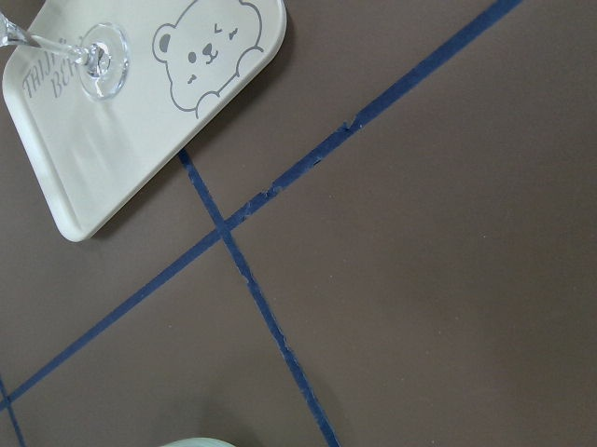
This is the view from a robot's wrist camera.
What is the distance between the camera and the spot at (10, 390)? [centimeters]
About 51.2 centimeters
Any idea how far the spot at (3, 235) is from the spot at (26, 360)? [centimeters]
About 14.8 centimeters
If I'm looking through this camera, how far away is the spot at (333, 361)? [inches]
About 12.0 inches
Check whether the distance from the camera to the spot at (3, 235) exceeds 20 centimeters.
Yes
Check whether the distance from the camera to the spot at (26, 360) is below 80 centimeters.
Yes
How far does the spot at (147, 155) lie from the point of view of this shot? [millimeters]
About 379 millimeters
